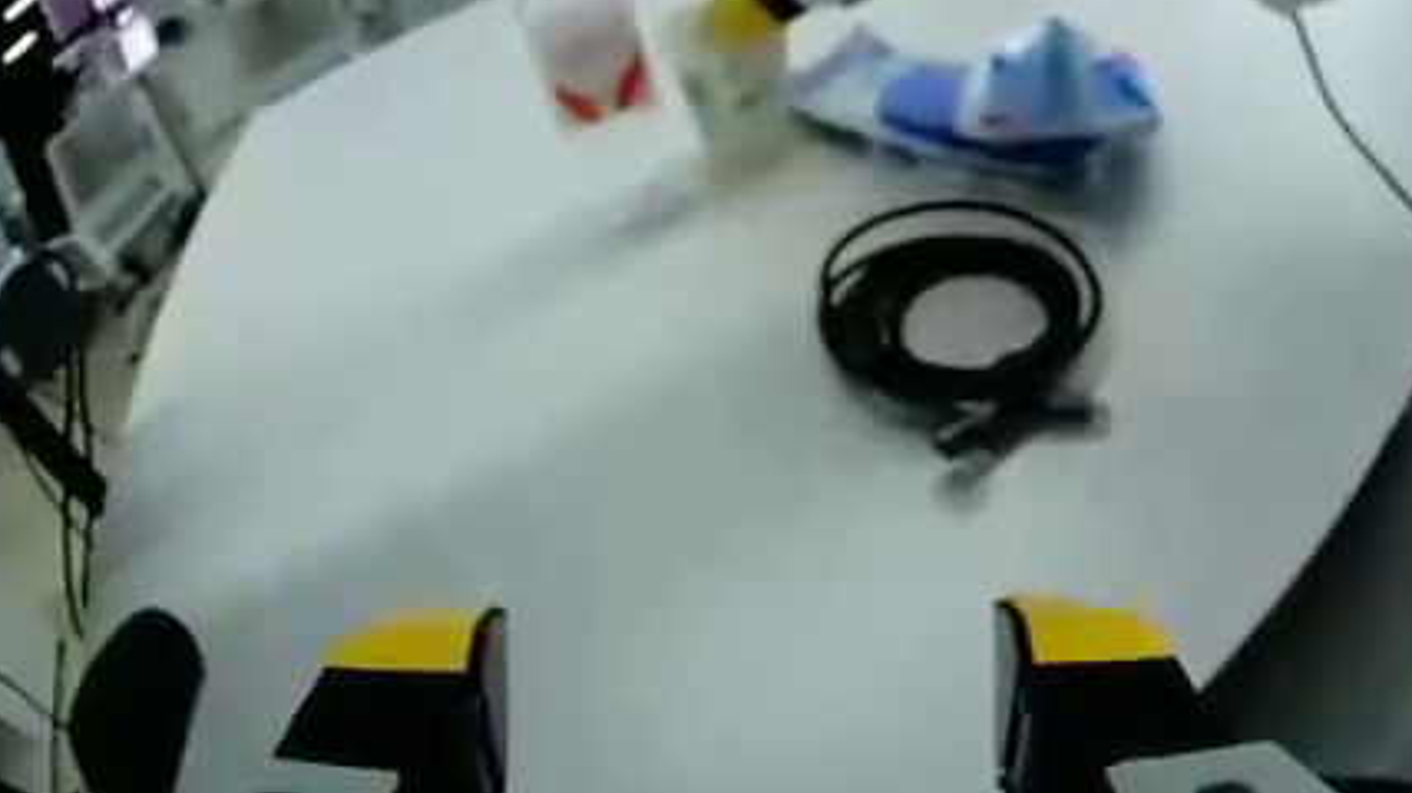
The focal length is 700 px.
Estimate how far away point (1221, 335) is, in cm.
22.8
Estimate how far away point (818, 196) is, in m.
0.357
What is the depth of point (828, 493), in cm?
22.3
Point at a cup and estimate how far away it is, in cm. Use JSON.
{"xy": [732, 84], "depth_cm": 35.3}
